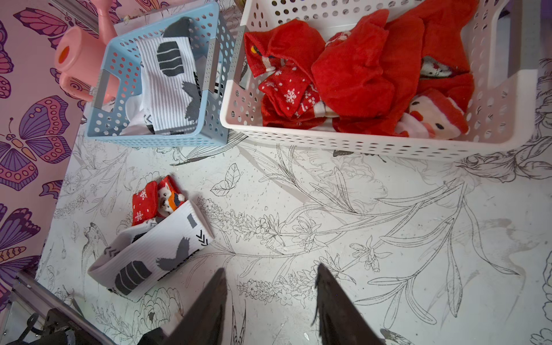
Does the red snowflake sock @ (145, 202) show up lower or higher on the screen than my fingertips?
The red snowflake sock @ (145, 202) is higher in the photo.
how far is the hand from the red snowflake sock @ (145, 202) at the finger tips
The Euclidean distance from the gripper fingertips to the red snowflake sock @ (145, 202) is 366 millimetres.
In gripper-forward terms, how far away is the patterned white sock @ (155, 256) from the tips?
Along where the gripper points, the separation between its tips and the patterned white sock @ (155, 256) is 173 millimetres.
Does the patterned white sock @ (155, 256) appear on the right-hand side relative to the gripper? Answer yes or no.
no
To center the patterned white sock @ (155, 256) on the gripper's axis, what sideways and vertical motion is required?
In the gripper frame, pointing the fingers straight at the patterned white sock @ (155, 256) calls for a shift of 200 millimetres to the left and 189 millimetres down.
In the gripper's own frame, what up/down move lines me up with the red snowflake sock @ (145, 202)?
In the tool frame, the vertical correction needed to align with the red snowflake sock @ (145, 202) is 132 millimetres down.
